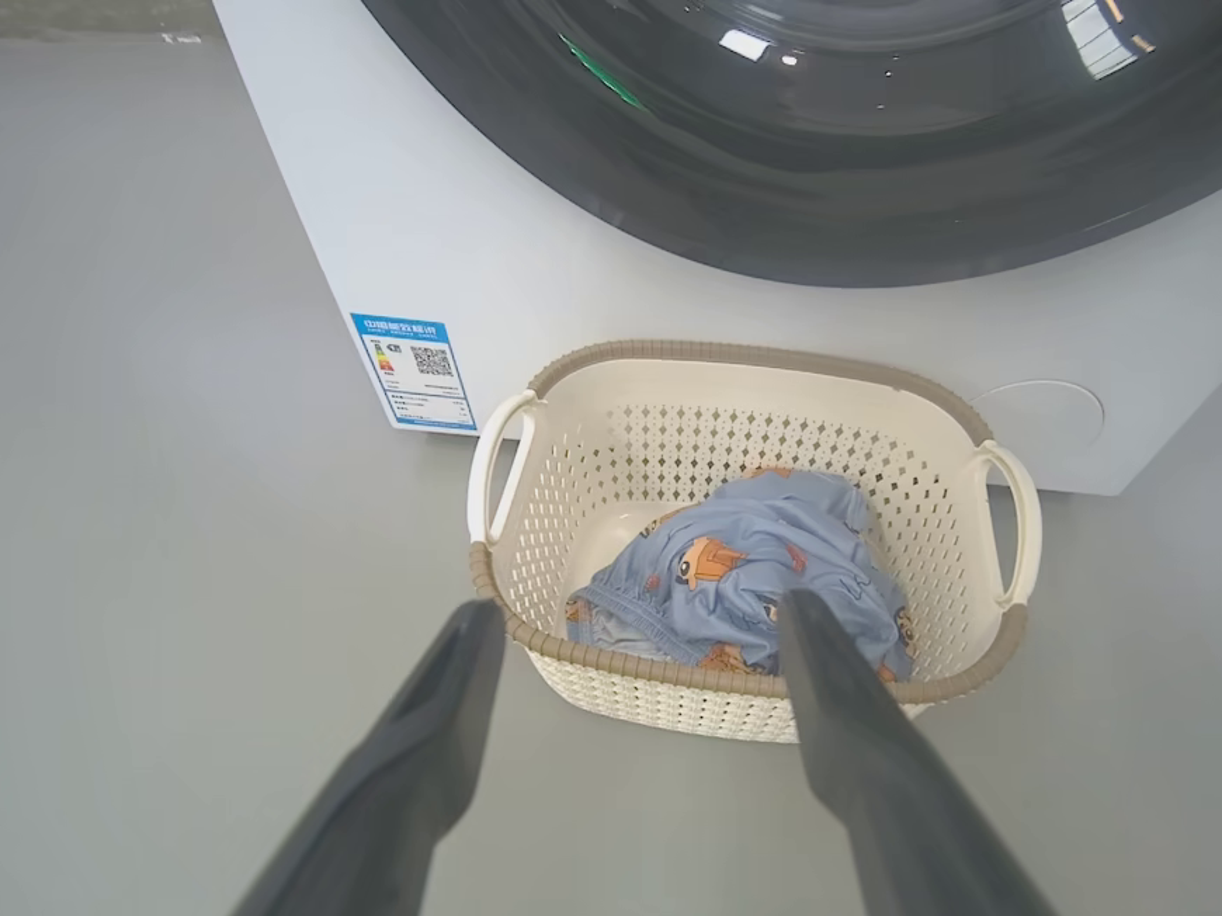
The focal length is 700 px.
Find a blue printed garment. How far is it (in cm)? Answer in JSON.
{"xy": [677, 606], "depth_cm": 38.8}
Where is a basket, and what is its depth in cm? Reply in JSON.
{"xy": [658, 416], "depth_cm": 47.2}
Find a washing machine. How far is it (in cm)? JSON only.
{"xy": [1014, 198], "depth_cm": 29.8}
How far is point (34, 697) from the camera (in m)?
0.427
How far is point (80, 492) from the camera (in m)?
0.520
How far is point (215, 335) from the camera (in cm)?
62.2
